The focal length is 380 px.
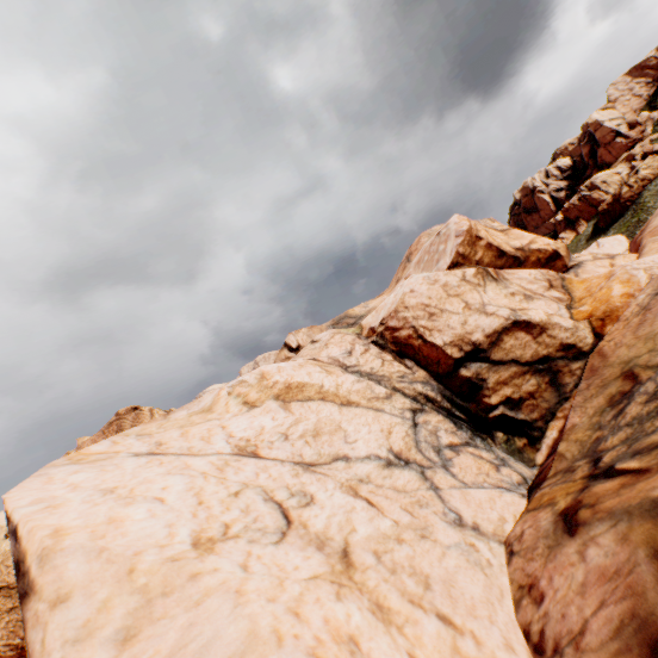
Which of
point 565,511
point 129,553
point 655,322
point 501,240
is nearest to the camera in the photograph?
point 129,553

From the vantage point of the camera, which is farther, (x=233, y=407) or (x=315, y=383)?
(x=315, y=383)

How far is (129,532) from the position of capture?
21.7 feet

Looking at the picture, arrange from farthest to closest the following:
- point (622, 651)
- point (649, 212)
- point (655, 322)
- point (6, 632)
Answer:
1. point (649, 212)
2. point (6, 632)
3. point (655, 322)
4. point (622, 651)

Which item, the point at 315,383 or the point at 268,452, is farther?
the point at 315,383

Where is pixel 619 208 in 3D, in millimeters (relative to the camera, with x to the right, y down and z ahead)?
(43380, -17934, 55567)

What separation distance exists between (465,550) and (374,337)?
10.3 meters

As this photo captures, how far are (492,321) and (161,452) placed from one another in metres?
12.2

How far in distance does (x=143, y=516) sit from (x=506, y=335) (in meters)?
12.8

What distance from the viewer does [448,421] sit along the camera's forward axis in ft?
47.0

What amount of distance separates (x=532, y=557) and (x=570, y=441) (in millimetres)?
3924

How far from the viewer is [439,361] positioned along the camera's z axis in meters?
15.3

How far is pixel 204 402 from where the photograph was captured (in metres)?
13.0

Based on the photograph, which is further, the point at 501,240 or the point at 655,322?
the point at 501,240

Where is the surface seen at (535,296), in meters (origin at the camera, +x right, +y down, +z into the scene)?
(8.77, -1.36, 15.77)

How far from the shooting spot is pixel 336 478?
10.1 m

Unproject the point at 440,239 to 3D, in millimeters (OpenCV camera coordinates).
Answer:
(6120, -4854, 20735)

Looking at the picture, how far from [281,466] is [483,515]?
5.32 m

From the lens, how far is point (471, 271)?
54.6 feet

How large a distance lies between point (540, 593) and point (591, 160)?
87.0 m

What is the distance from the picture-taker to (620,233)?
172 feet

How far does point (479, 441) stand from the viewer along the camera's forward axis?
13.9 m

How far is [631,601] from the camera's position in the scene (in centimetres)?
463
